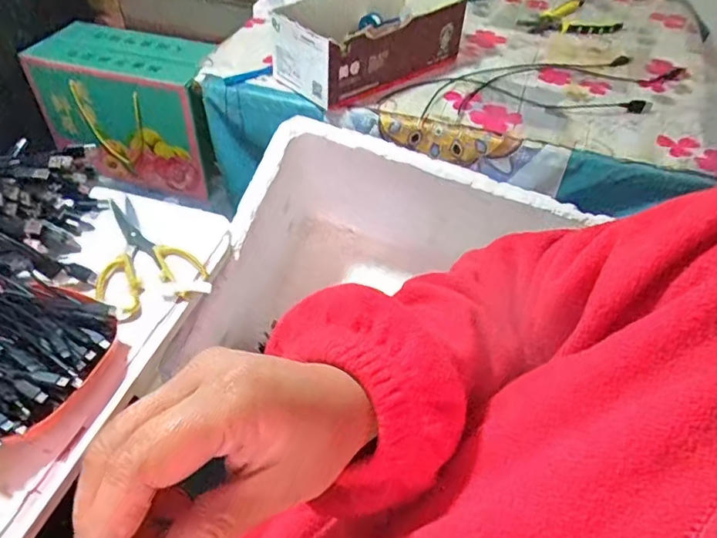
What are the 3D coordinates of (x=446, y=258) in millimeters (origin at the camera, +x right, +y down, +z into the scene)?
(132, -16, 827)

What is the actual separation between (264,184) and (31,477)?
13.81 inches

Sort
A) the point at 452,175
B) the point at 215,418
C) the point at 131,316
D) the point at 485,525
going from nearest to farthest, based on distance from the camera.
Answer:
the point at 215,418 < the point at 485,525 < the point at 131,316 < the point at 452,175

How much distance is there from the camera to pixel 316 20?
810 millimetres

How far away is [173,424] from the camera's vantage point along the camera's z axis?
0.612ft

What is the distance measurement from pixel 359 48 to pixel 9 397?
21.26 inches

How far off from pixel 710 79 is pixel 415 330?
0.827m

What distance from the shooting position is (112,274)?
20.96 inches

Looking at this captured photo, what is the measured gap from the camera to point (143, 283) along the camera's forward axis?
53.7 centimetres

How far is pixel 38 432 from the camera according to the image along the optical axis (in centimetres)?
43.0

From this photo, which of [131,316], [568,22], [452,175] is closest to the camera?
[131,316]

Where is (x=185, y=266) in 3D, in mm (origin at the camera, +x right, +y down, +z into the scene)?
(-171, -3, 550)

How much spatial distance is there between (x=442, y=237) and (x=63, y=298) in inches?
18.76

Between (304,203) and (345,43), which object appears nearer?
(345,43)

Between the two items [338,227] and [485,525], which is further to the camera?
[338,227]

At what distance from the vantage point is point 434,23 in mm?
752

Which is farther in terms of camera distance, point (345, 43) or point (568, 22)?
point (568, 22)

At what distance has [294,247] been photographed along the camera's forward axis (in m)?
0.803

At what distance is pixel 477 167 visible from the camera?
0.725 metres

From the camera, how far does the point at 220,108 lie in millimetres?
778

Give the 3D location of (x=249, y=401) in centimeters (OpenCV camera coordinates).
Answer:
(-3.9, 4.7, 19.8)

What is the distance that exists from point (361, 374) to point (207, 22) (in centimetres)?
88.8

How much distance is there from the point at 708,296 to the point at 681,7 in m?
1.066
